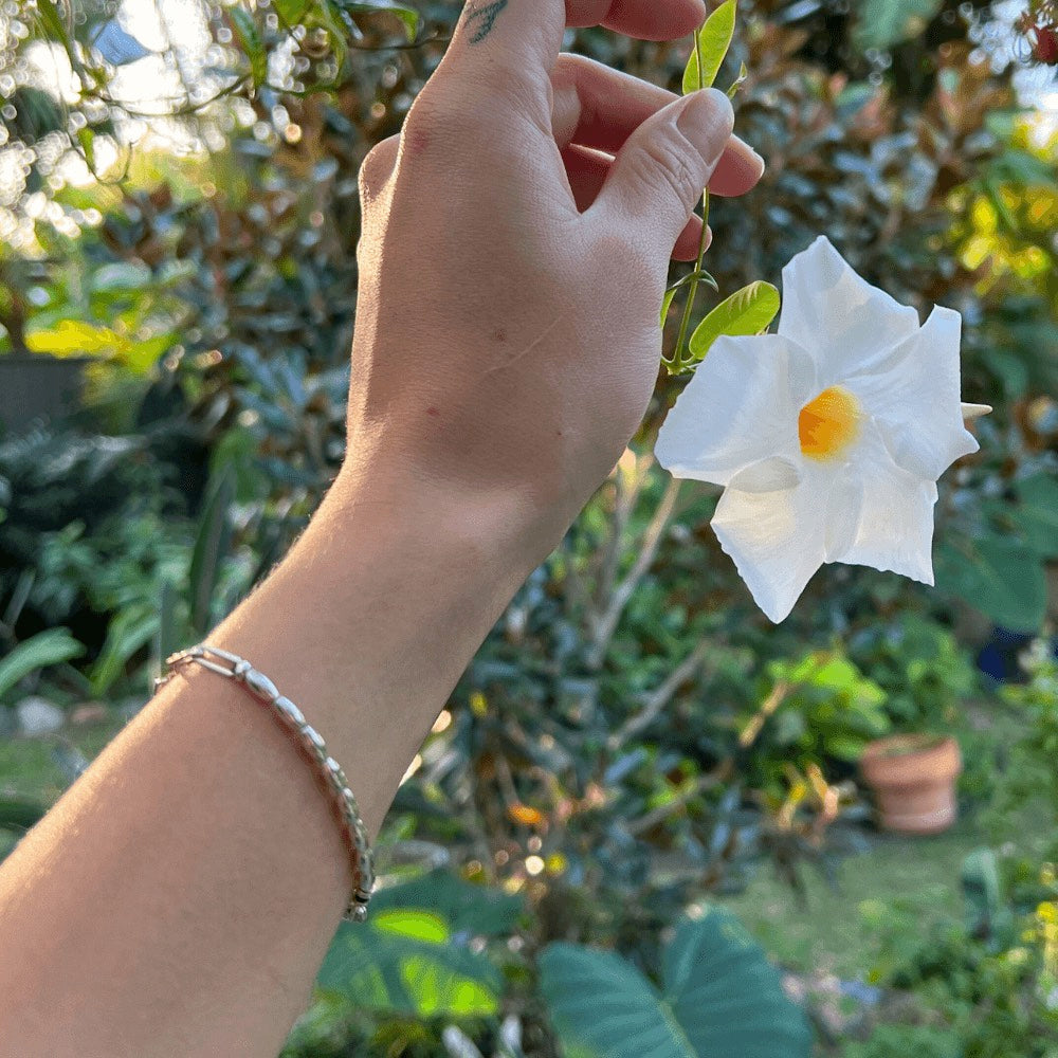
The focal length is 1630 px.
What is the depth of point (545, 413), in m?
0.39
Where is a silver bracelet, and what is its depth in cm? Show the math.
Pixel: (313, 751)
Opposite edges: (205, 643), (372, 887)
Apparent size = sqrt((372 - 205)^2 + (887 - 643)^2) = 296 px
Physical size: about 6.6 cm
Distance = focal length * physical size / apparent size = 1630 * 6.6 / 296 = 36.3 cm
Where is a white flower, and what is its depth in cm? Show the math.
Pixel: (823, 431)
Opposite edges: (760, 605), (877, 291)
Apparent size = sqrt((877 - 760)^2 + (605 - 291)^2) = 335 px
Physical size: about 7.3 cm
Distance = focal length * physical size / apparent size = 1630 * 7.3 / 335 = 35.5 cm
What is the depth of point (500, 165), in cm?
38.6
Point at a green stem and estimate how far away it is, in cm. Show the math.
Pixel: (700, 242)
Opposite edges: (678, 372), (700, 33)
Apparent size = sqrt((700 - 678)^2 + (372 - 33)^2) = 340 px
Physical size: about 7.5 cm
Distance = focal length * physical size / apparent size = 1630 * 7.5 / 340 = 36.0 cm
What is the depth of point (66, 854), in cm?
35.4
